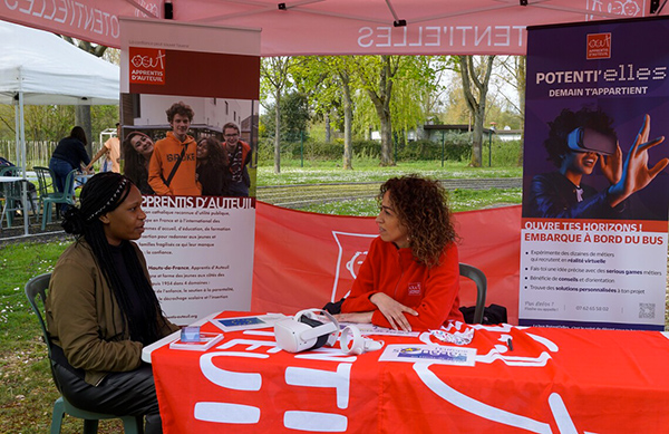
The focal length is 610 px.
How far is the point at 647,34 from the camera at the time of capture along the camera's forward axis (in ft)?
11.3

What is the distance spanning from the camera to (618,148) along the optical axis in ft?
11.6

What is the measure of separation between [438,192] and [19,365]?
345 cm

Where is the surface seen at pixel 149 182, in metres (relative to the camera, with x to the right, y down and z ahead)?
(-1.17, -0.22, 3.88)

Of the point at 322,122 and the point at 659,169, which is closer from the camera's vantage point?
the point at 659,169

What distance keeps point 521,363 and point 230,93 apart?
275 cm

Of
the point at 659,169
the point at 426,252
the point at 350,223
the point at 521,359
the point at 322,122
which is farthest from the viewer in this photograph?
the point at 322,122

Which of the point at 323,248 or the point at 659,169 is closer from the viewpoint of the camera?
the point at 659,169

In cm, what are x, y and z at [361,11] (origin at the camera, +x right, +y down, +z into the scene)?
(21, -155, 463)

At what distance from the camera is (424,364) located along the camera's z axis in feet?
6.07

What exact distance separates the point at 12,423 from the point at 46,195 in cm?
686

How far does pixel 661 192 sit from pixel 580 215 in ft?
1.49

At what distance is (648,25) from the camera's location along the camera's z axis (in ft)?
11.4

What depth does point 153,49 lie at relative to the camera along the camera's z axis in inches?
152

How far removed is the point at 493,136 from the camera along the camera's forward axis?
70.3ft

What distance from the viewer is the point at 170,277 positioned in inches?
155

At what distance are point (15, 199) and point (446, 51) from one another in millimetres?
7528

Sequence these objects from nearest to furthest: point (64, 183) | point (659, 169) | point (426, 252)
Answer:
point (426, 252) < point (659, 169) < point (64, 183)

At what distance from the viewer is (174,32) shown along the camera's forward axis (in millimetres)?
3875

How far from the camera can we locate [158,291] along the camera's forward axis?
12.9ft

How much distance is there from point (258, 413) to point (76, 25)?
9.80 feet

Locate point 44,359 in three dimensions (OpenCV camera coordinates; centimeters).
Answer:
(-215, 106, 453)

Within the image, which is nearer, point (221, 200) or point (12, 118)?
point (221, 200)
